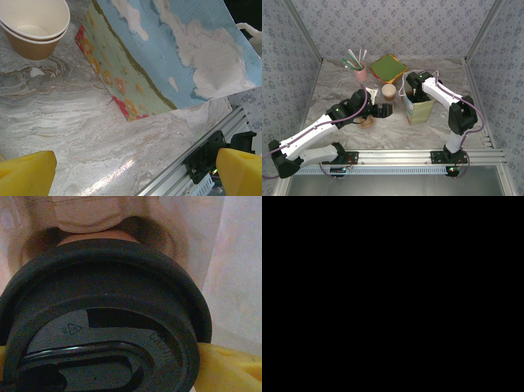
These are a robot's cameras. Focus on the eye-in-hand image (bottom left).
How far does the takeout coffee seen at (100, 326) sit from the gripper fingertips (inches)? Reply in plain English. The separation between the fingertips and the takeout coffee seen at (100, 326) measures 1.0 in.
